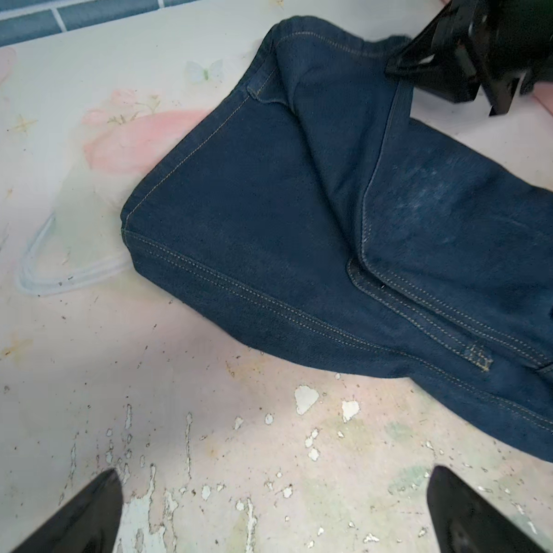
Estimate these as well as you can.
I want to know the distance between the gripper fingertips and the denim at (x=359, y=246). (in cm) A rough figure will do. 21 cm.
